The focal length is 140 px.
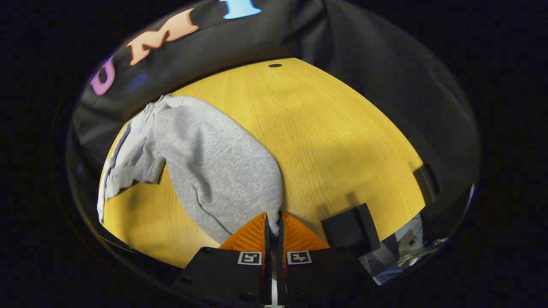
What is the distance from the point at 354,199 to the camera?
0.14 meters

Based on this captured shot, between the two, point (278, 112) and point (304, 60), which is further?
point (304, 60)

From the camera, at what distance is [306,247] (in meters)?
0.07

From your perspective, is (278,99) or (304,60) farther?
(304,60)

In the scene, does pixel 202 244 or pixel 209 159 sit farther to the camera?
pixel 209 159

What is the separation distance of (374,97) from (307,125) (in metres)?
0.59

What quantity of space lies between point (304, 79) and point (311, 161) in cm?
32.2

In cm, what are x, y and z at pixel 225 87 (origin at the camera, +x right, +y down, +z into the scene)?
(-16.3, -25.7, 39.7)

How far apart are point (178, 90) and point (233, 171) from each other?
2.281ft

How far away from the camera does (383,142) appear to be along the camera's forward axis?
0.19m

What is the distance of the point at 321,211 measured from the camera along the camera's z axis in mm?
142

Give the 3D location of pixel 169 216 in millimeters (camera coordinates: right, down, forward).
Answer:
(-167, 113, 150)

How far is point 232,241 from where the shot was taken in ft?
0.26

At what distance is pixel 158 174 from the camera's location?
0.19 m

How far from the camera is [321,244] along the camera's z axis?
0.07m

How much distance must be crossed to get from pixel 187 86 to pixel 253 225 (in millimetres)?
749

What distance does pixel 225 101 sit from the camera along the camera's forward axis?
0.33 metres

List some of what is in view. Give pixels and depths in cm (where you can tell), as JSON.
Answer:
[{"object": "yellow wooden table", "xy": [334, 128], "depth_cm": 21.8}, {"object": "grey zip-neck garment", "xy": [214, 162], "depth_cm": 19.2}, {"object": "black block", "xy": [351, 229]}]
